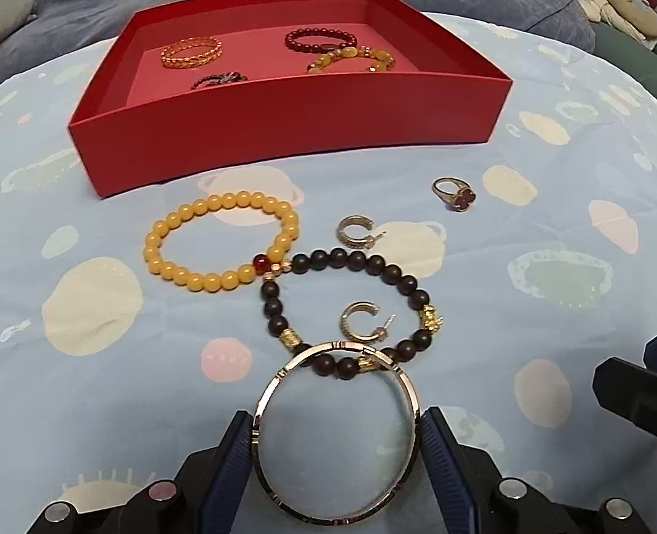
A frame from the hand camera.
Quick one: depth of the spot at (68,512)? 2.2 in
whether the spot at (394,329) is farther from the viewer than the spot at (341,4) Nope
Along the viewing direction, how far away is the spot at (529,301)? 6.2 in
Depth to the spot at (255,486), please. 4.3 in
how far away is the spot at (522,264) from the camera in this shot 6.7 in
Find the distance between the spot at (516,310) and the camera. 6.1 in
Using depth, how far is the spot at (255,486) from the spot at (529,301)? 5.5 in
